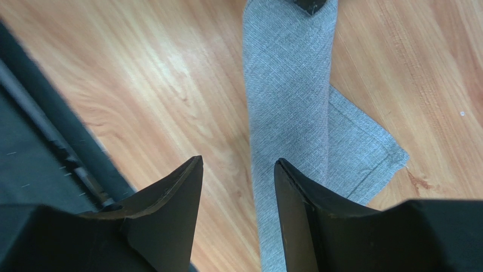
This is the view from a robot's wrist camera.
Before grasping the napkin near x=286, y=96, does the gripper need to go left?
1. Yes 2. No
2
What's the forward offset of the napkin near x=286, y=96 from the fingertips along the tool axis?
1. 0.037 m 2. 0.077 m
1
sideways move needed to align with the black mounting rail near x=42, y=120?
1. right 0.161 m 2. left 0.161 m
2
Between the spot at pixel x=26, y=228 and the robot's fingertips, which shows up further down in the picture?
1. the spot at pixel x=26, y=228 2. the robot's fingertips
1
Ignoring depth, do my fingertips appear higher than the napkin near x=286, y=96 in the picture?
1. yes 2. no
2
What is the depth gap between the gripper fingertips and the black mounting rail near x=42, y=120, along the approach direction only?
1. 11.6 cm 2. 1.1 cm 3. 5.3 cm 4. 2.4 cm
3
